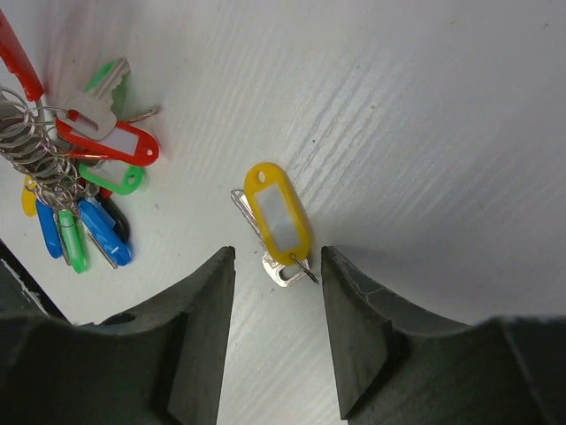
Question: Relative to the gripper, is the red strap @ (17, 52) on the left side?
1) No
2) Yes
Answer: 2) Yes

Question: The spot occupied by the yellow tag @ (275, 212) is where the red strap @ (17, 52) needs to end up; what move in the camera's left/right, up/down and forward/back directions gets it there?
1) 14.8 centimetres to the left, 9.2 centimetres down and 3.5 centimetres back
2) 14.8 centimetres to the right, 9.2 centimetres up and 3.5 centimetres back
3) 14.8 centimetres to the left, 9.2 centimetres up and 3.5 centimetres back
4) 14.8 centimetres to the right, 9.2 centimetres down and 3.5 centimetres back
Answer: 4) 14.8 centimetres to the right, 9.2 centimetres down and 3.5 centimetres back

